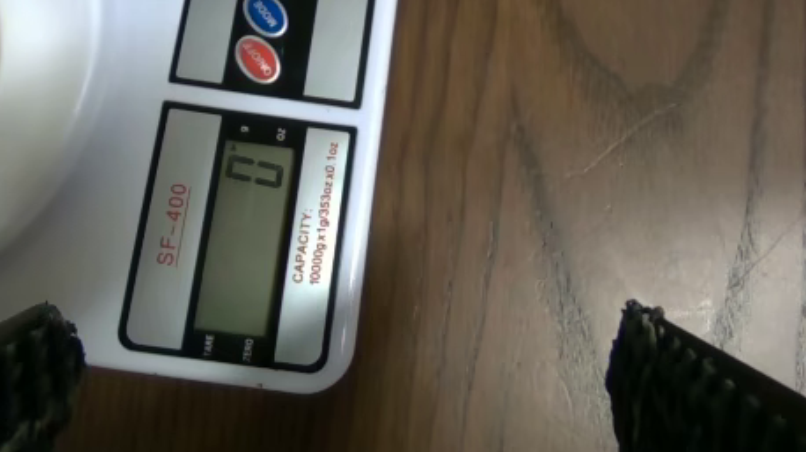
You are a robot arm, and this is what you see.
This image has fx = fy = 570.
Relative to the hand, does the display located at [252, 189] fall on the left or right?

left

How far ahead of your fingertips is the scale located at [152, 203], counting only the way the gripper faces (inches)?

~2.5 in

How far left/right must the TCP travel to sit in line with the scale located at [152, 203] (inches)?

2.1 in left

